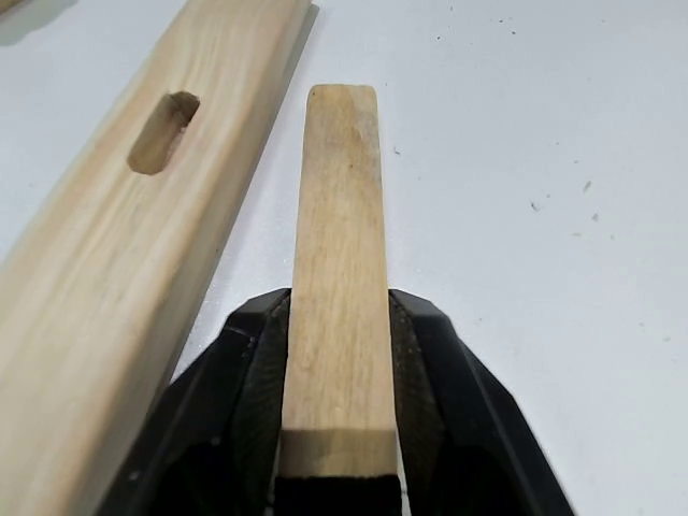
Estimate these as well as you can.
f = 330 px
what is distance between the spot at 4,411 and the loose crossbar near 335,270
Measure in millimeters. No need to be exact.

The straight-line distance between the spot at 4,411 and the loose crossbar near 335,270 is 76 mm.

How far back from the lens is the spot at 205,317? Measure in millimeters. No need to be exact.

The spot at 205,317 is at a depth of 95 mm.

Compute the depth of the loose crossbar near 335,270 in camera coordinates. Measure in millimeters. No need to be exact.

The distance between the lens and the loose crossbar near 335,270 is 93 mm.

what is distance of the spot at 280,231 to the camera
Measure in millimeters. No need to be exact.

The spot at 280,231 sits 109 mm from the camera.

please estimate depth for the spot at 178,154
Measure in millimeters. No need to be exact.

The image puts the spot at 178,154 at a depth of 101 mm.

